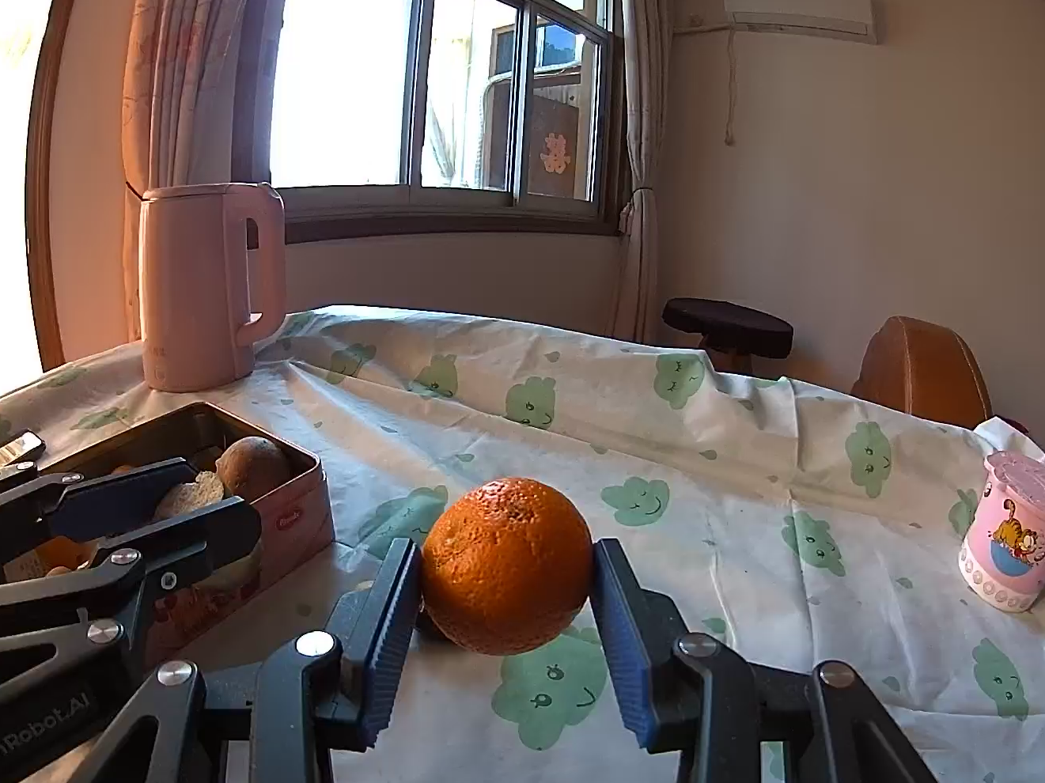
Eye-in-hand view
Question: If the picture were mirrored horizontally, on which side of the pink kettle would the orange @ (506, 577) show up, left or right?
Answer: left

Question: If the gripper were directly over the pink kettle but should be over the orange @ (506, 577), which way should it shift to correct the error, right or left?
Answer: right

Question: Assuming the orange @ (506, 577) and the pink kettle were identical in real size, which would cover fewer pixels, the orange @ (506, 577) or the pink kettle?
Answer: the pink kettle

